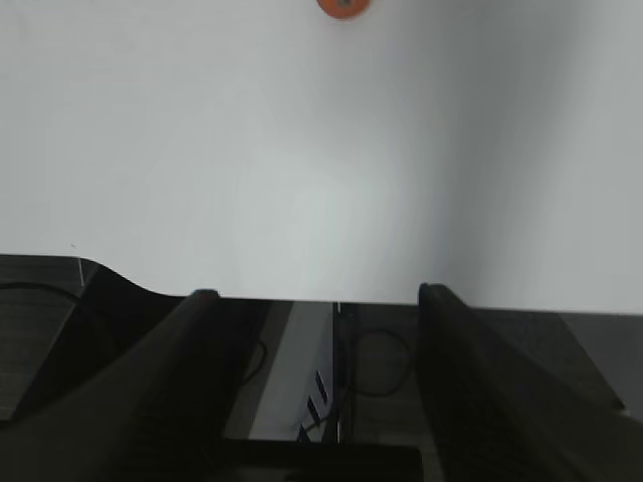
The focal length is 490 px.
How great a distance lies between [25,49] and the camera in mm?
274

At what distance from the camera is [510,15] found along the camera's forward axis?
24.1 centimetres

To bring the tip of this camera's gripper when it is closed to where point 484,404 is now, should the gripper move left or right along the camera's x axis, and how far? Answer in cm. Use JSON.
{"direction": "right", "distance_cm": 2.7}

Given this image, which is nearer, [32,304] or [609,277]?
[609,277]

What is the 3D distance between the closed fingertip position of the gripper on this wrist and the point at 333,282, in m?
0.175

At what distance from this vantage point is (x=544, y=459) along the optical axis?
5.9 cm

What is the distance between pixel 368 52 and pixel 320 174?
0.225 ft

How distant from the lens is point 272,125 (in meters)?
0.271

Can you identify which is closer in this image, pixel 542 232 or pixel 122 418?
pixel 122 418

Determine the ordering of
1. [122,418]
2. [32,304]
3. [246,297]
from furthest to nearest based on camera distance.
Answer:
[32,304] → [246,297] → [122,418]

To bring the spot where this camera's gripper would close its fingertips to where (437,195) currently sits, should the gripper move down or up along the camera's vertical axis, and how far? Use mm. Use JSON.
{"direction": "up", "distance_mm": 41}

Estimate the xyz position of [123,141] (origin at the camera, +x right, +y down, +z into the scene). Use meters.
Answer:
(-0.115, -0.047, 0.283)

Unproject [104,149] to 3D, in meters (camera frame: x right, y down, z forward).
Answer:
(-0.126, -0.042, 0.286)

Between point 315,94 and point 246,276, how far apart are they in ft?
0.381

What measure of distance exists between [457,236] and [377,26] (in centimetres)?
12.1

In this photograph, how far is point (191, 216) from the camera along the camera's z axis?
0.292 metres

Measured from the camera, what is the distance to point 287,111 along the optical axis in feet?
0.878

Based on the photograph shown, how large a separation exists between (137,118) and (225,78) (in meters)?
0.057

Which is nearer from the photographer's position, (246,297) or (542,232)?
(542,232)

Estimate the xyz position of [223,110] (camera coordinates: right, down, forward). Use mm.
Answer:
(-55, -61, 271)

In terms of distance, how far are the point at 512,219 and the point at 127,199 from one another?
0.727 ft

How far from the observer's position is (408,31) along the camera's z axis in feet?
0.816

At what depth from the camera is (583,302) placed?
282mm

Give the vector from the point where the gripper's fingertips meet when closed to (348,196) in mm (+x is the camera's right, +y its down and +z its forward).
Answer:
(15, -40, 157)

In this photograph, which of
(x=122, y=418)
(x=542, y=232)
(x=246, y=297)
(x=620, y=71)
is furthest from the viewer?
(x=246, y=297)

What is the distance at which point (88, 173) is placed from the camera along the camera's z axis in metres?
0.291

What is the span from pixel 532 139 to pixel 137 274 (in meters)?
0.242
